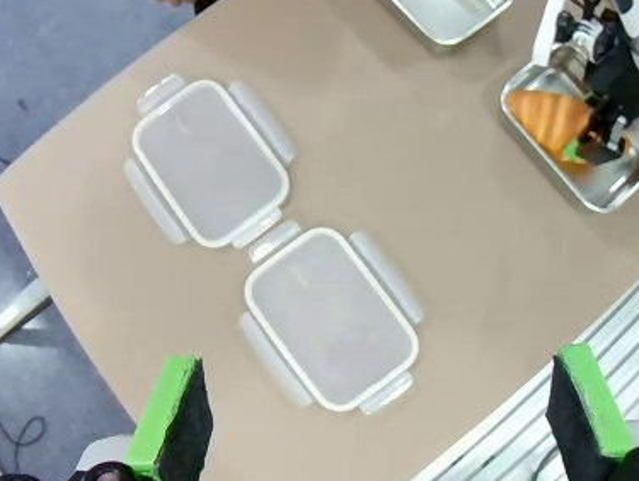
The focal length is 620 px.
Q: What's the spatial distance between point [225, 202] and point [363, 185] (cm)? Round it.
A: approx. 16 centimeters
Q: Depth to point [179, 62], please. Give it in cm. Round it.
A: approx. 74 centimeters
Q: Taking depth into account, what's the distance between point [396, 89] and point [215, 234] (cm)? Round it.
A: approx. 27 centimeters
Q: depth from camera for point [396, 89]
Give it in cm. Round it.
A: approx. 71 centimeters
